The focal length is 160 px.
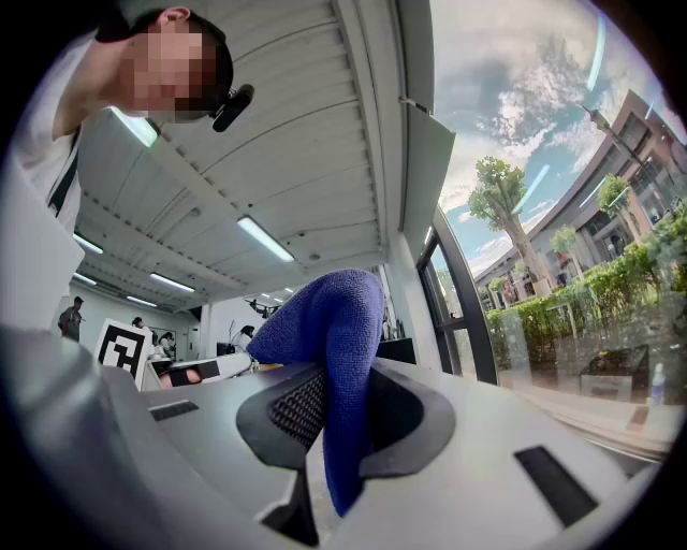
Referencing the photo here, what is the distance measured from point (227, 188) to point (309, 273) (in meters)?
2.571

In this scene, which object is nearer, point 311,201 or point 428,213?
point 428,213

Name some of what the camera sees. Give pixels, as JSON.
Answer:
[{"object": "cloth", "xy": [331, 345]}]

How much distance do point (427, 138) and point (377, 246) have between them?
8.721 feet

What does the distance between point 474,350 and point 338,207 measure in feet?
7.651

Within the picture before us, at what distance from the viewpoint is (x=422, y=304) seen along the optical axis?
78.61 inches

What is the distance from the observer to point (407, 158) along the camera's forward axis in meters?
1.357

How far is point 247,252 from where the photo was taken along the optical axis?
2911 millimetres

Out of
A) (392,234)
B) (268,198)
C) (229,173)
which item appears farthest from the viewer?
(392,234)

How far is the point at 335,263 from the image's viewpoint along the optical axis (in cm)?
381.8

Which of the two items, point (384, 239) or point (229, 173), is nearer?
point (229, 173)

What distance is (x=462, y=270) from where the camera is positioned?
110.0 cm

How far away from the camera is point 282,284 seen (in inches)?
156.46

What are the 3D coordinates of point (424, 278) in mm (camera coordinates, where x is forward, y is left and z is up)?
(2093, -1056, -46)

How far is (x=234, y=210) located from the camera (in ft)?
6.195

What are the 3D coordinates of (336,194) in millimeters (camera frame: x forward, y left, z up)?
(2086, 151, 1108)

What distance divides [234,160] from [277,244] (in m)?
1.267

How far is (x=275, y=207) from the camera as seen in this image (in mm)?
2080
